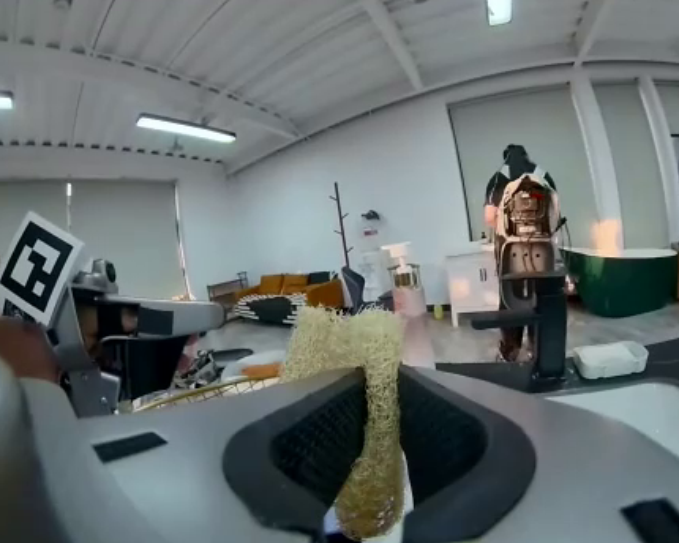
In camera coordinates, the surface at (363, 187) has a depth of 3.00 m.
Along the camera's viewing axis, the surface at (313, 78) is 2.20 m out.
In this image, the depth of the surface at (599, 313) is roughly 1.40 m.
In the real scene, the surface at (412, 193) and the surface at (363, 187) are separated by 0.67 m, point to point.
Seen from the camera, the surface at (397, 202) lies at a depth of 2.81 m.
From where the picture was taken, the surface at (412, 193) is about 2.70 m away.
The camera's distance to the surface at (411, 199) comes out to 2.72 m.
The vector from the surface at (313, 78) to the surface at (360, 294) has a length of 2.39 m.
